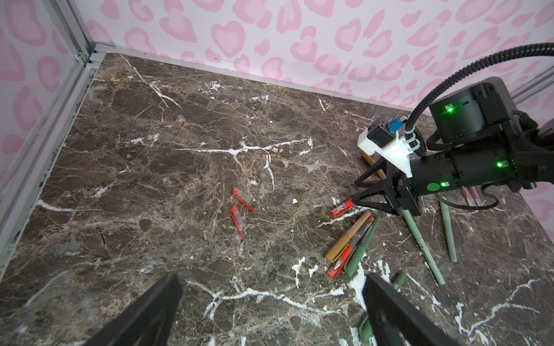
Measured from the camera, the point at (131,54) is 41cm away.
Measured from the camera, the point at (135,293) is 24cm away.
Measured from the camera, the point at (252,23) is 41cm away.
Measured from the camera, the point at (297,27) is 42cm away.
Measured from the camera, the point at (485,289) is 39cm away.
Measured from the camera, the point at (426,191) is 30cm away.
